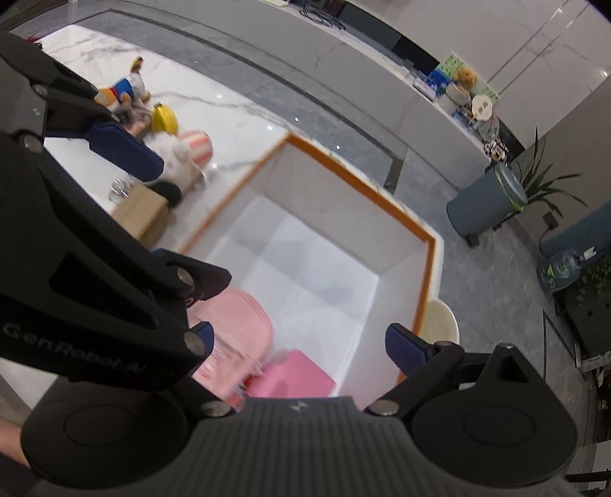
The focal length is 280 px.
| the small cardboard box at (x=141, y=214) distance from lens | 25.2 cm |
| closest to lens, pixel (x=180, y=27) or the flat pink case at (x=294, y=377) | the flat pink case at (x=294, y=377) |
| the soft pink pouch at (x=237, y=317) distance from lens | 27.2 cm |
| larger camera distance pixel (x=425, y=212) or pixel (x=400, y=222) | pixel (x=425, y=212) |
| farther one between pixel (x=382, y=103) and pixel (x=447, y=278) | pixel (x=382, y=103) |
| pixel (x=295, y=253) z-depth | 37.5 cm |
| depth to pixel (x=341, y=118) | 132.9 cm |
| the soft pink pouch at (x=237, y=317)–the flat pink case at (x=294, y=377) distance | 8.8 cm |
